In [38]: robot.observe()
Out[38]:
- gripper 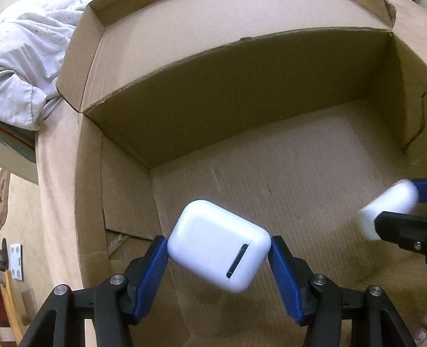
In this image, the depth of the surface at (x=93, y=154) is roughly 5 inches.
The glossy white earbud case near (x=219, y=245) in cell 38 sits 4 inches from the camera.
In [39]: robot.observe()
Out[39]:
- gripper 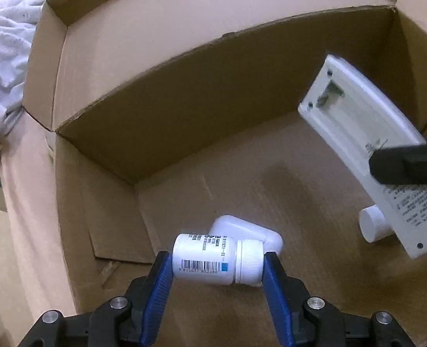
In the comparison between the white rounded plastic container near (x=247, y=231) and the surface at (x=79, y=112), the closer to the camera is the surface at (x=79, y=112).
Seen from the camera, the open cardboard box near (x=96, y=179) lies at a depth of 6 inches.
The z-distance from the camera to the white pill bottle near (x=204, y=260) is 4 inches.
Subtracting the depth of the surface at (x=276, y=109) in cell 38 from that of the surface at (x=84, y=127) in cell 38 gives -2 inches.
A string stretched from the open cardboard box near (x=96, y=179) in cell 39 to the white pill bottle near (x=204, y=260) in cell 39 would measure 4 inches.
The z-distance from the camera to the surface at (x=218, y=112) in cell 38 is 6 inches.
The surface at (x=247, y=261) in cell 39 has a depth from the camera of 4 inches.
